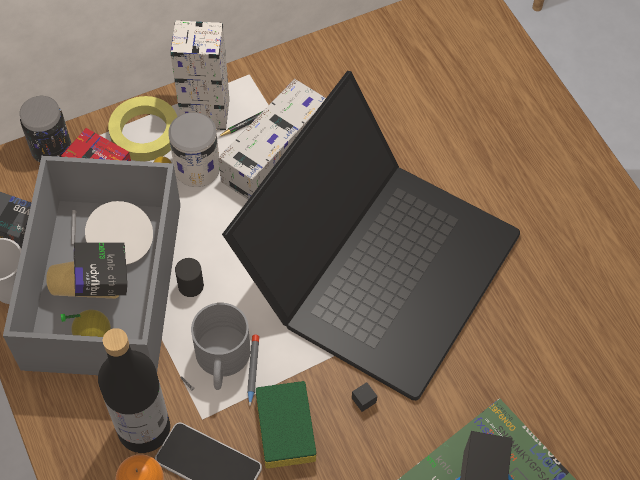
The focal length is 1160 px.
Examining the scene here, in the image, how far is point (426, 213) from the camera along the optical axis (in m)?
1.842

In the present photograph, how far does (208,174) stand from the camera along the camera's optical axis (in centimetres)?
184.9

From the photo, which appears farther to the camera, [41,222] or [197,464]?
[41,222]

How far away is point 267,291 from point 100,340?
0.251 meters

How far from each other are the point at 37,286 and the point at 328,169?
0.472 meters

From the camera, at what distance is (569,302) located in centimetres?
178.2

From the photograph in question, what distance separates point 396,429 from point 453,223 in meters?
0.352

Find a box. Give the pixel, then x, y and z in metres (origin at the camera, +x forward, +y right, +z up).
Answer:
[201,70], at (1.794, -0.183, 0.261)

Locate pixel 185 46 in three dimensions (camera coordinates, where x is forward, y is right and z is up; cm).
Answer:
(176.5, -20.4, 29.4)

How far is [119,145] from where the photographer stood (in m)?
1.883

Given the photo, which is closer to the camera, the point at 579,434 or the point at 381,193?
the point at 579,434

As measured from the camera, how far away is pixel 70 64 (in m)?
2.096

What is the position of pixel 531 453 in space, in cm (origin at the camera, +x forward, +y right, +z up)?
(163.2, 29.7, -30.0)

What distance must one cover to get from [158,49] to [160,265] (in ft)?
2.066

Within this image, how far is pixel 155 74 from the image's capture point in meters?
2.226

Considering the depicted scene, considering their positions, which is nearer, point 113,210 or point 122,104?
point 113,210

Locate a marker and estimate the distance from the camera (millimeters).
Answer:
(253,367), 1707 millimeters

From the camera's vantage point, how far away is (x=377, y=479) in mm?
1638

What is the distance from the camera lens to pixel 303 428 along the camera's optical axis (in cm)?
163.9
